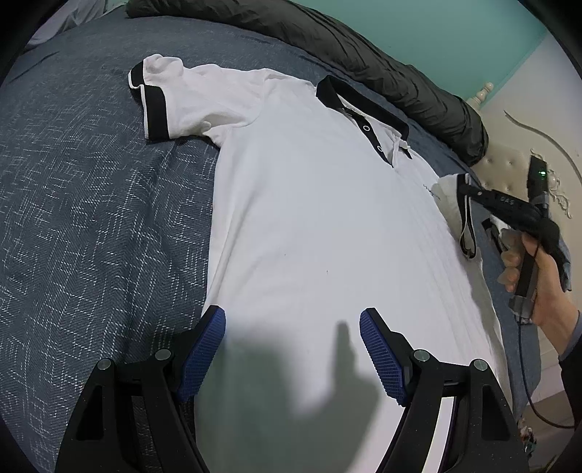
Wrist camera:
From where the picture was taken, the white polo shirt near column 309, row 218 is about 17.3cm away.
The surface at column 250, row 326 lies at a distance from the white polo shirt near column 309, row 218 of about 9.4cm.
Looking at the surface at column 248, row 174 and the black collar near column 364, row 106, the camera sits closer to the surface at column 248, row 174.
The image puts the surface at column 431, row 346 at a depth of 17.7cm.
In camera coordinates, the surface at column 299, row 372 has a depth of 11.9cm.
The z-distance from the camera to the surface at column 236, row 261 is 13.0cm.
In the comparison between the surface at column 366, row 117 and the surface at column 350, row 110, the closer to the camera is the surface at column 350, row 110.
